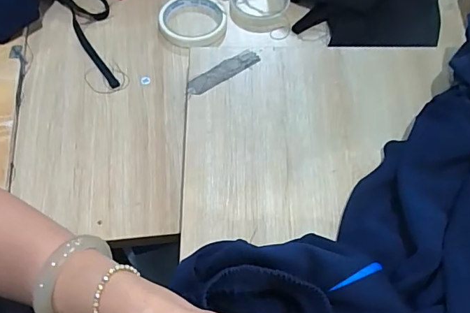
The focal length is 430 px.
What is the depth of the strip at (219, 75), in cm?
51.7
